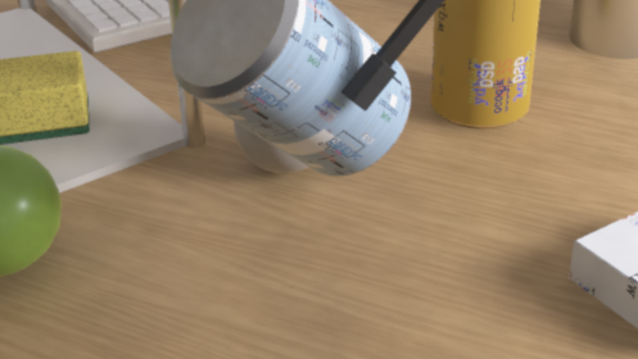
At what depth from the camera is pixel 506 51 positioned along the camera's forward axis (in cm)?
64.1

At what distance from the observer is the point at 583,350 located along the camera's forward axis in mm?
486

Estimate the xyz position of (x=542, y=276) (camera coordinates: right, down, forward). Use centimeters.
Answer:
(12.8, 5.6, 53.7)

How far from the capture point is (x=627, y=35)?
0.758 m

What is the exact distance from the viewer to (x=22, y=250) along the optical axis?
0.524 metres

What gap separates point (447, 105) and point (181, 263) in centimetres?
23.5

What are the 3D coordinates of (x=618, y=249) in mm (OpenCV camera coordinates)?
(164, 38, 511)

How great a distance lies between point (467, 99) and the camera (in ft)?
2.178

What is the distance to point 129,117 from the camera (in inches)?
27.27

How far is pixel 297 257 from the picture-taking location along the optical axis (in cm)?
55.9

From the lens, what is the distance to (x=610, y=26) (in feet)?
2.486
